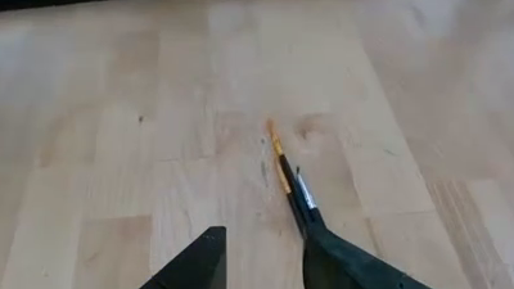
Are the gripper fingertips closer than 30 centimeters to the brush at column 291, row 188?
Yes
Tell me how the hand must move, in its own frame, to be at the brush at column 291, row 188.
3.5 centimeters to the right, 5.7 centimeters down and 16.7 centimeters forward
